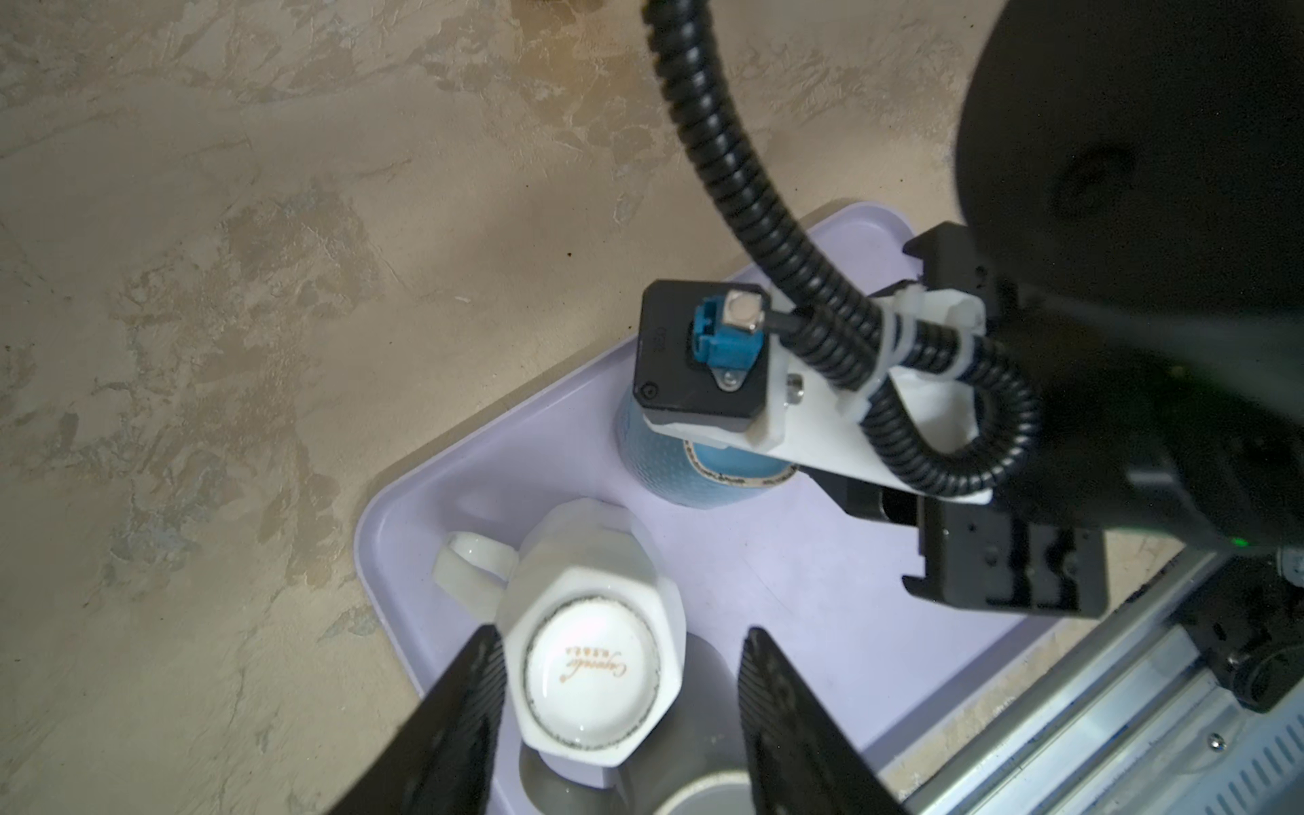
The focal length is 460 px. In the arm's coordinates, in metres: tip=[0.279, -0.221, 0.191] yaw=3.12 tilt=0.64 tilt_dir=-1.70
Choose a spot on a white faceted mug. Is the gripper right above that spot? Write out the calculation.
White faceted mug: at (581, 604)
Going straight down, the gripper lands at: (616, 587)
Gap right in the image ~ -0.012 m
Gap up in the image ~ -0.004 m
Image right, in the arm's axes = (cos(yaw), sin(yaw)) = (cos(3.12), sin(3.12)) = (-1.000, 0.022)
Image up, in the arm's axes = (-sin(yaw), cos(yaw)) = (-0.022, -1.000)
Move = gap right * image right + gap up * image up = -0.012 * (-1.000, 0.022) + (-0.004) * (-0.022, -1.000) = (0.012, 0.004) m
Goal = tip + move = (0.279, -0.221) + (0.012, 0.004) = (0.291, -0.217) m
Length of the move = sqrt(0.012**2 + 0.004**2) = 0.013 m
Lined up (within 0.02 m)? 0.013 < 0.02, so yes
